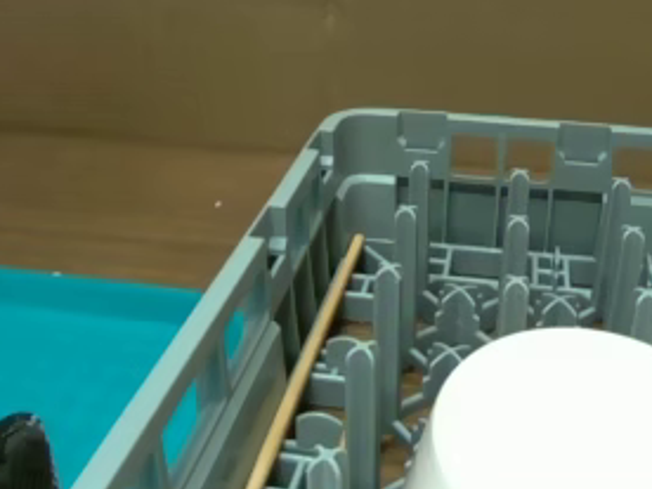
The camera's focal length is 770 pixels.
* **range to the point at 303,242:** 15.2 inches
* **the point at 303,242 ↔ the point at 296,187 distance:** 1.3 inches
* **the point at 558,50 camera distance:** 21.9 inches
* **the point at 282,376 camera depth:** 13.9 inches
* **excess range of the point at 589,86 relative to the point at 296,187:** 7.8 inches
* **the point at 558,50 to the point at 589,86 dist:** 1.5 inches
